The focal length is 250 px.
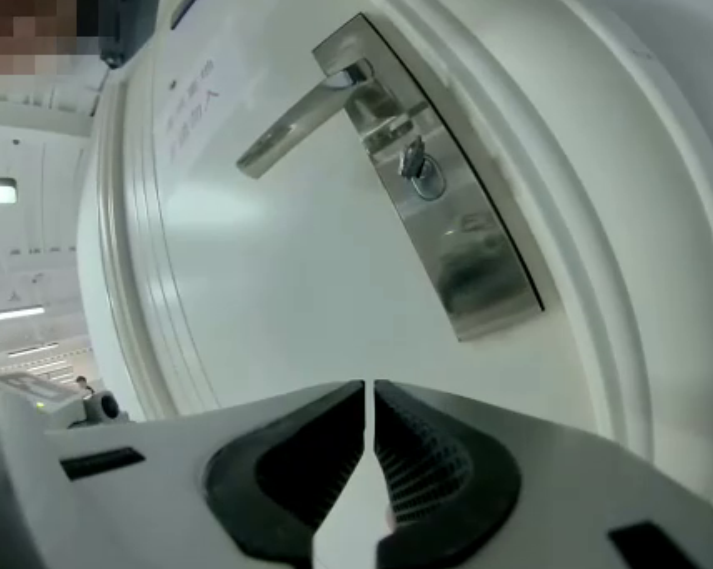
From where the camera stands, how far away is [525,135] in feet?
0.390

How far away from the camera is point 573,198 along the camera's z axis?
0.112 metres

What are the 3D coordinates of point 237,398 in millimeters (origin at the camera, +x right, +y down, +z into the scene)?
(-192, 187, 376)

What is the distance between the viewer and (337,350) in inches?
10.03

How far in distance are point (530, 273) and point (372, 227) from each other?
0.132 meters

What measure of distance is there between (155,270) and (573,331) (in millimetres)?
699

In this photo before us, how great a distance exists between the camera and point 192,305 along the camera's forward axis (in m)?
0.405

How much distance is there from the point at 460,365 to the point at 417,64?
0.857ft

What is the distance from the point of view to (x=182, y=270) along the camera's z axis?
409mm

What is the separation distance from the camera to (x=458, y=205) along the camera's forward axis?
16.9 centimetres

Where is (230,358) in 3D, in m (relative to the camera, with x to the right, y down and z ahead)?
(-0.192, 0.116, 0.363)

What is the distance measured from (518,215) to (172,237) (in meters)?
0.538

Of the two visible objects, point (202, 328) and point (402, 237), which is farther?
point (202, 328)

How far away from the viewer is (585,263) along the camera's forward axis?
0.116m

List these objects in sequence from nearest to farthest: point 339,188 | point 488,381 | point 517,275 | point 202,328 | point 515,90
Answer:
point 515,90
point 517,275
point 488,381
point 339,188
point 202,328

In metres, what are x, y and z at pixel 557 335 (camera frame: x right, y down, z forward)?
(0.145, 0.040, 0.153)

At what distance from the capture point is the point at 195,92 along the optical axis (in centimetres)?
34.1

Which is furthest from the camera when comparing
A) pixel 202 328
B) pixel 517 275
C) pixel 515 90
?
pixel 202 328

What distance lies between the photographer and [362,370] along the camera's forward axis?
24.3 cm

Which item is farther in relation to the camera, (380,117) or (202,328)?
(202,328)

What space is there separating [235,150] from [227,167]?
2.7 cm

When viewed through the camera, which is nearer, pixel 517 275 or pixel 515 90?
pixel 515 90

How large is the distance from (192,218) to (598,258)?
1.631 feet
